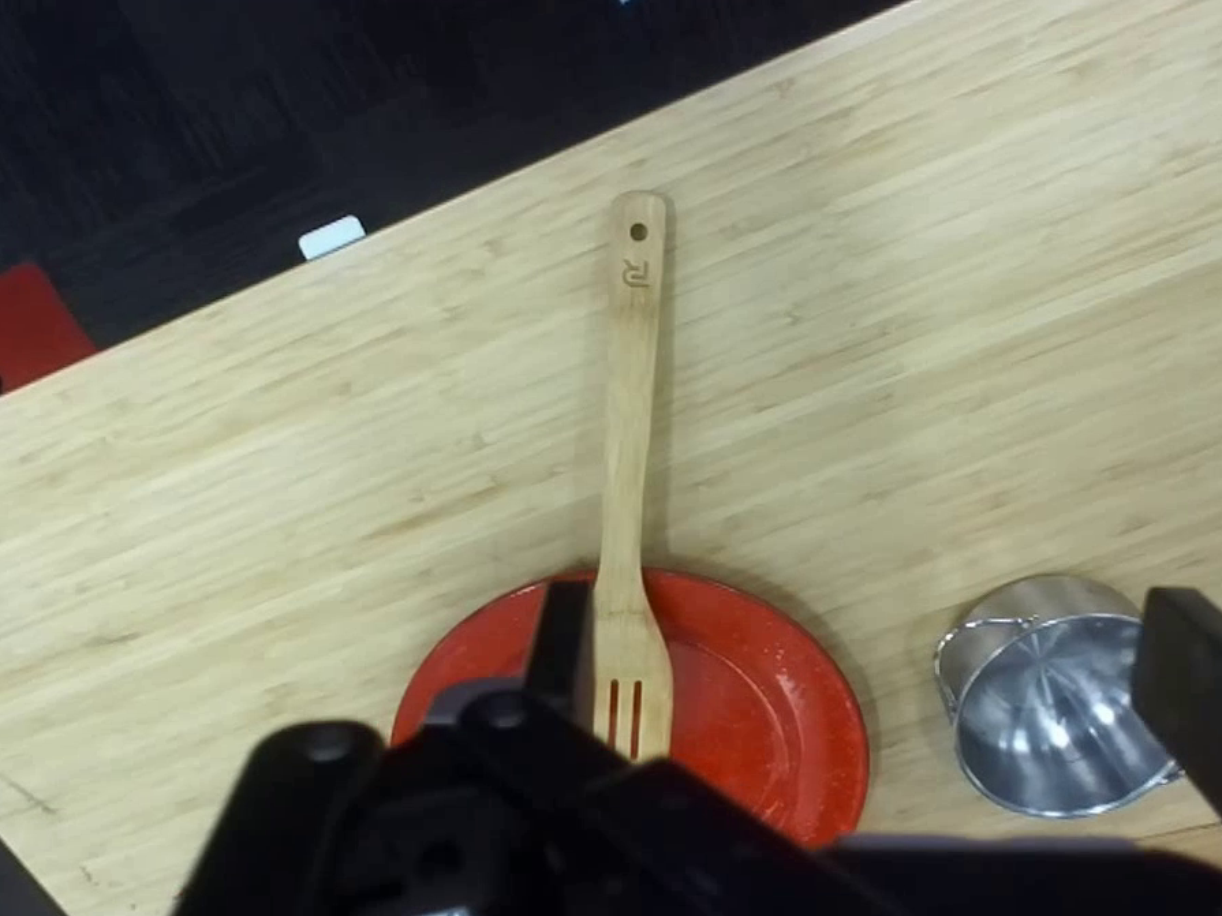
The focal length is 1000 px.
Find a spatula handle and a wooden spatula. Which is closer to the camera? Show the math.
Spatula handle: at (639, 209), depth ~ 44.3 cm
Wooden spatula: at (634, 670), depth ~ 50.2 cm
Compare the depths: 44.3 < 50.2
Answer: spatula handle
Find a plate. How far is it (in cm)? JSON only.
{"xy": [768, 714], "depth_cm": 55.0}
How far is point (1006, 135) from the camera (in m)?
0.439
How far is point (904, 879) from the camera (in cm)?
9.1
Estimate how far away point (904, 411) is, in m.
0.489
